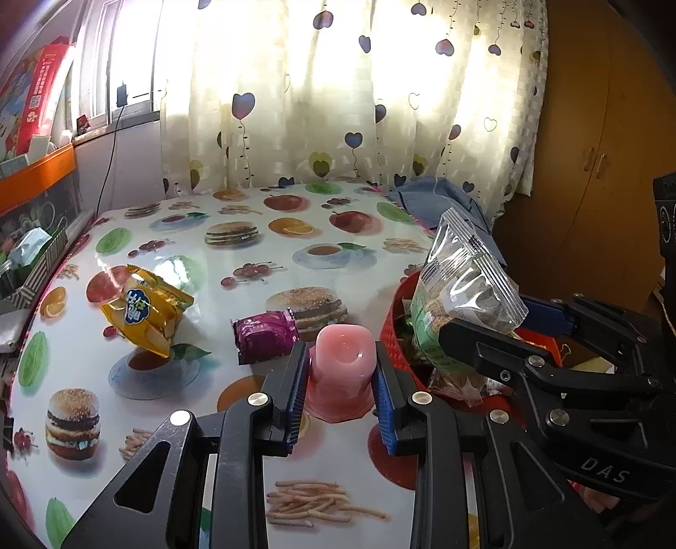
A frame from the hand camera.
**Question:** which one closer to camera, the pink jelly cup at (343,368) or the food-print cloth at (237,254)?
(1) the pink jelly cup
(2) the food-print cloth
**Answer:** 1

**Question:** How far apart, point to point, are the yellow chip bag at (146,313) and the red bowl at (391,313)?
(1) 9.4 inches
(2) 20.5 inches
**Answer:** 1

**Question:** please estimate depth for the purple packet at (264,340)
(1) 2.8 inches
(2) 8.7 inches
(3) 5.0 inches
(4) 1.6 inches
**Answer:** 2

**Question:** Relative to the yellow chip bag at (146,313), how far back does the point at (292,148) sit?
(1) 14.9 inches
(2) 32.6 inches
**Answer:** 1

